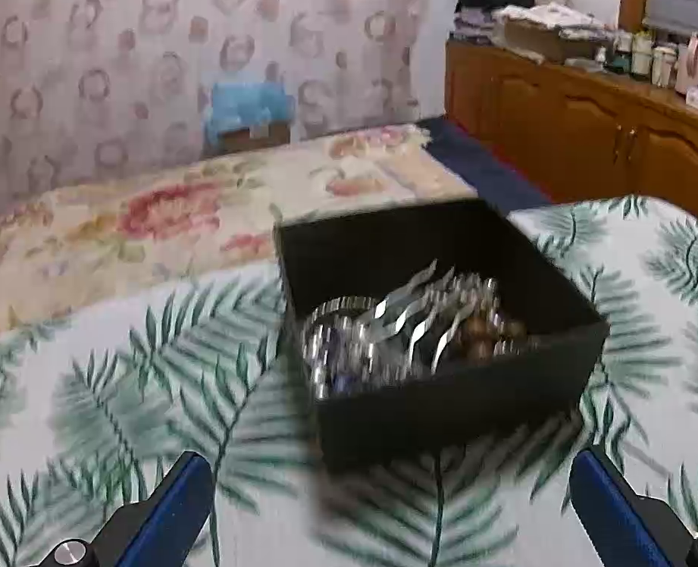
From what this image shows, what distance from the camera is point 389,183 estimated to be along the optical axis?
112.4 cm

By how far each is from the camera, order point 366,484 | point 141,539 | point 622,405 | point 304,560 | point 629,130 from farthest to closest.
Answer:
point 629,130
point 622,405
point 366,484
point 304,560
point 141,539

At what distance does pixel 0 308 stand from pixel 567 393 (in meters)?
0.961

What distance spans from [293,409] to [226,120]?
6.116 feet

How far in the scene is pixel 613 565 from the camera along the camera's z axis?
73 millimetres

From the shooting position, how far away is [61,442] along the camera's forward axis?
0.205 meters

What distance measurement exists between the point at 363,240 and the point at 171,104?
6.193 ft

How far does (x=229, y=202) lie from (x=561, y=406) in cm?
100.4

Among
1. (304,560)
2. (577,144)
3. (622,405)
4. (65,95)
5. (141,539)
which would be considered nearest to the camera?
(141,539)

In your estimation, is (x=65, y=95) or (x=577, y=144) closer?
(x=577, y=144)

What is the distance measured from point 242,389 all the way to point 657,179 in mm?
1410

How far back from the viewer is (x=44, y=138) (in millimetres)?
1633

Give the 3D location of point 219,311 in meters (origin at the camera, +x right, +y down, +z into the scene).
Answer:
(-0.081, 0.017, 0.282)

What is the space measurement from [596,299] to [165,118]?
1.967 meters

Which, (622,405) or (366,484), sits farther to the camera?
(622,405)

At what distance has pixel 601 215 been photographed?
360mm

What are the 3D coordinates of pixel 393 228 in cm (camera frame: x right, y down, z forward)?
(2.5, -3.2, 26.7)

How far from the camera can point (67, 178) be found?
1.767 meters

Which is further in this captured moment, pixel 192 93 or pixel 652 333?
pixel 192 93

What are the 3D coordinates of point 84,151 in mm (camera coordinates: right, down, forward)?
(-1157, -593, 1744)

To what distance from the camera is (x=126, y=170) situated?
1.863 m

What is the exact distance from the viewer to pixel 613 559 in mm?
73

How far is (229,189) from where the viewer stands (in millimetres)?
1151
